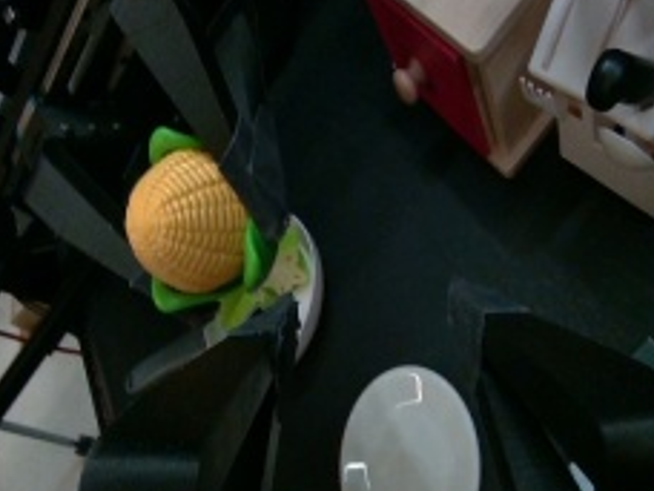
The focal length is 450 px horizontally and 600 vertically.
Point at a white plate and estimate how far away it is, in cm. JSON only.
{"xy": [408, 463], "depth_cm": 30.3}
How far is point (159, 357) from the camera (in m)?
0.420
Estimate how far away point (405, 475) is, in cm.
30.1
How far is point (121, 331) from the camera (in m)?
0.494
